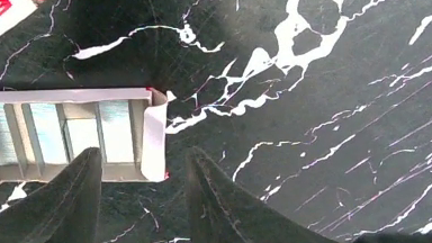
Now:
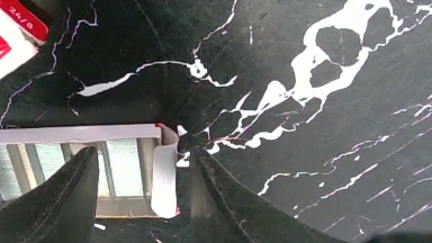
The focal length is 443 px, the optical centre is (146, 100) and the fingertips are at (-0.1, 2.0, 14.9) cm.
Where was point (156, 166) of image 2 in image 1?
[147, 129]
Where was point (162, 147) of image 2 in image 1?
[152, 109]
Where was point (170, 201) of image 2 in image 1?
[159, 166]
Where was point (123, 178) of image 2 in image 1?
[114, 141]
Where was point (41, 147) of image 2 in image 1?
[36, 108]
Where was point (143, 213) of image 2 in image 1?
[133, 177]
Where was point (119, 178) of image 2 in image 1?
[110, 143]
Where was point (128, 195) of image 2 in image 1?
[119, 161]
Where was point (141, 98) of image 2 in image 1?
[132, 62]
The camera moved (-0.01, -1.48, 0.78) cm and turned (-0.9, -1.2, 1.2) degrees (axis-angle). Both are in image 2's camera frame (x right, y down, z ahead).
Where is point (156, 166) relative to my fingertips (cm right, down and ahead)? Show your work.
Match in image 1: (147, 129)
Lens distortion: small
Without the rotation = (147, 129) rotated by (0.9, 1.2, -1.2) degrees = (157, 122)
Shift in y = 122 - 166 = -44 px
Pixels from centre = 122 - 100 = 22 px
Depth = (focal length · move down - pixels from centre · move ahead) / shift = (443 · (-1.48) - 22 · 0.78) / (-44) = (-655.64 - 17.16) / (-44) = -672.8 / (-44) = 15.3 cm
Right of the camera = (x - centre x) · depth / focal length = (156 - 146) · 15.3 / 443 = 0.3 cm
Down from the camera = (y - centre y) · depth / focal length = (166 - 100) · 15.3 / 443 = 2.3 cm
From the fingertips = (right, down, depth) - fingertips = (0.3, 2.3, 15.3) - (-0.1, 2.0, 14.9) = (0.4, 0.3, 0.4) cm
Between the fingers? yes
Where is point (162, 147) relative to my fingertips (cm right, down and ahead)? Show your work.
Match in image 1: (152, 109)
Lens distortion: small
Without the rotation = (152, 109) rotated by (0.9, 1.2, -1.2) degrees = (161, 102)
Shift in y = 102 - 147 = -45 px
Pixels from centre = 102 - 100 = 2 px
Depth = (focal length · move down - pixels from centre · move ahead) / shift = (443 · (-1.48) - 2 · 0.78) / (-45) = (-655.64 - 1.56) / (-45) = -657.2 / (-45) = 14.6 cm
Right of the camera = (x - centre x) · depth / focal length = (162 - 146) · 14.6 / 443 = 0.5 cm
Down from the camera = (y - centre y) · depth / focal length = (147 - 100) · 14.6 / 443 = 1.5 cm
From the fingertips = (right, down, depth) - fingertips = (0.5, 1.5, 14.6) - (-0.1, 2.0, 14.9) = (0.6, -0.5, -0.3) cm
Between the fingers? yes
